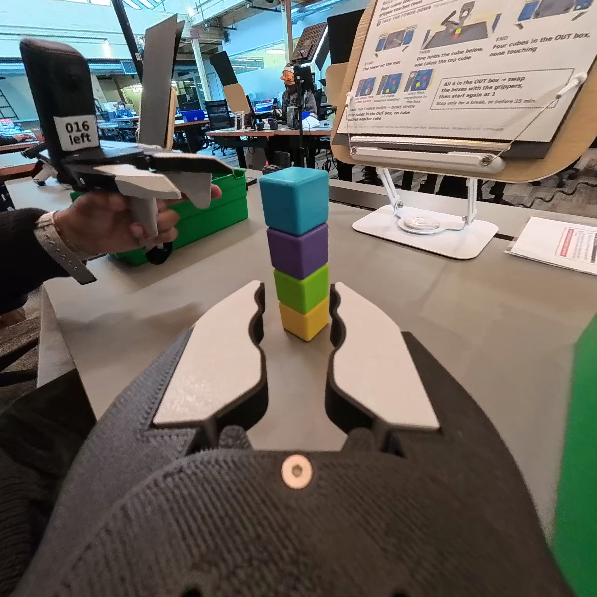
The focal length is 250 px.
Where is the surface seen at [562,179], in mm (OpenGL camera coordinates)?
(2751, 1240, -2612)

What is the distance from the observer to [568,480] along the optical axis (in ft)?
0.53

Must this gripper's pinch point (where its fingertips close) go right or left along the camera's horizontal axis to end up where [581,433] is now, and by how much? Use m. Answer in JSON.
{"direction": "right", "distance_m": 0.194}

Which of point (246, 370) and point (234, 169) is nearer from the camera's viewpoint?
point (246, 370)

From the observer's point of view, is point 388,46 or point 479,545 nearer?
point 479,545

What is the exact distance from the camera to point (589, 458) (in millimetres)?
154

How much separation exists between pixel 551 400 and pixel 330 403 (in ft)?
0.82

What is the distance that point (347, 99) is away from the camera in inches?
15.93

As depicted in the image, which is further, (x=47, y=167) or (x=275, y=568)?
(x=47, y=167)

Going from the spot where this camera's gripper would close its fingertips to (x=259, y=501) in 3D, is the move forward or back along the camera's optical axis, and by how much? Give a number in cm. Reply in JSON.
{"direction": "back", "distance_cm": 10.0}

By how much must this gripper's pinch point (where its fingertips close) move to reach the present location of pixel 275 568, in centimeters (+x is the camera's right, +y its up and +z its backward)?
(-0.3, -4.9, 10.7)

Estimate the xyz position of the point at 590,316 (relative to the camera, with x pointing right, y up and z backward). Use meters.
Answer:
(0.326, -0.020, -0.280)

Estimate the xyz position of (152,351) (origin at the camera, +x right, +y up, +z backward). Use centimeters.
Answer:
(-16.9, -6.1, -28.9)

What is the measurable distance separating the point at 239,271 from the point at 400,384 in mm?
369

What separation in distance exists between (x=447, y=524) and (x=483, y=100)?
41.6 cm

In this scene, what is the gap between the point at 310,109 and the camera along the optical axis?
7.479 ft

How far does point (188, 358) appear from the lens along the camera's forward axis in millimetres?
81

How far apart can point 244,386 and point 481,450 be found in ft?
0.20

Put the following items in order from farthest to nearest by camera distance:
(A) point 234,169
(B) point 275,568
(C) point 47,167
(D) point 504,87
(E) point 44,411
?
(C) point 47,167 > (A) point 234,169 > (E) point 44,411 > (D) point 504,87 > (B) point 275,568

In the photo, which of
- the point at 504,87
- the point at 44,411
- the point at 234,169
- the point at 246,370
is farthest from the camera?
the point at 234,169

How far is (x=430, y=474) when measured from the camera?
0.177 feet

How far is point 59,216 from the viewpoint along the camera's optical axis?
286 mm

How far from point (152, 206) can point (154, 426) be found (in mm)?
226

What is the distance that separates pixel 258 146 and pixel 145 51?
4.920 feet

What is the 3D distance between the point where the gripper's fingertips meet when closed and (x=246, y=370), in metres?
0.08

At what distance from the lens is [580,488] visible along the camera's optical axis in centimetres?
14.9

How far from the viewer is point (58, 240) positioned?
0.943 ft
